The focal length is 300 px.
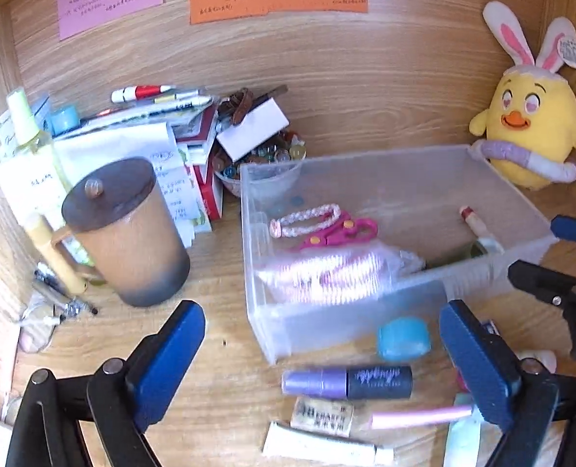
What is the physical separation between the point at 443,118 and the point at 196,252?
15.43 inches

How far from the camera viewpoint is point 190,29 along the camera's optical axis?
0.27 m

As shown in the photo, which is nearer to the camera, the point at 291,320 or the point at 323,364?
the point at 291,320

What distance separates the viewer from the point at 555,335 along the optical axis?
18.2 cm

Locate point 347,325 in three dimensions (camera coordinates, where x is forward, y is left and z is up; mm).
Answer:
(194, -39, -63)

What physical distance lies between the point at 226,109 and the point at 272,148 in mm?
72

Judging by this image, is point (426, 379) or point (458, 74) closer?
point (426, 379)

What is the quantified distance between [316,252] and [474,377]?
0.11m

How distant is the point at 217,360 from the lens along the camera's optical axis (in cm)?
22.0

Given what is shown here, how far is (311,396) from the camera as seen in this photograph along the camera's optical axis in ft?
0.60

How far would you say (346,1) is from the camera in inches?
10.55

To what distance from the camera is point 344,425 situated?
0.542 ft

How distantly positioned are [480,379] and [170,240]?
0.24 metres

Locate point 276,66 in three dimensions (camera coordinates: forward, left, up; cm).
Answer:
(31.9, 1.9, 19.9)

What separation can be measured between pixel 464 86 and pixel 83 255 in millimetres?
532

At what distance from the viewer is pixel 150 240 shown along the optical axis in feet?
0.72

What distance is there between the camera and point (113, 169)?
0.22m

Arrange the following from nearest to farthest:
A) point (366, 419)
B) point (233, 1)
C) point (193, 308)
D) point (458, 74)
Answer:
point (193, 308) < point (366, 419) < point (233, 1) < point (458, 74)

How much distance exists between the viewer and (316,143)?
1.287ft

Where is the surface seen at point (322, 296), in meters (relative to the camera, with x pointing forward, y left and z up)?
(0.155, -0.018, -0.033)

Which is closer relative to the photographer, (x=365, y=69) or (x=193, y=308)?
(x=193, y=308)

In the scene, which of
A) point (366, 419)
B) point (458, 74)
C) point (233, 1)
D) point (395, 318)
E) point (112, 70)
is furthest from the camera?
point (458, 74)

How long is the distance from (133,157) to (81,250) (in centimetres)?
10.5
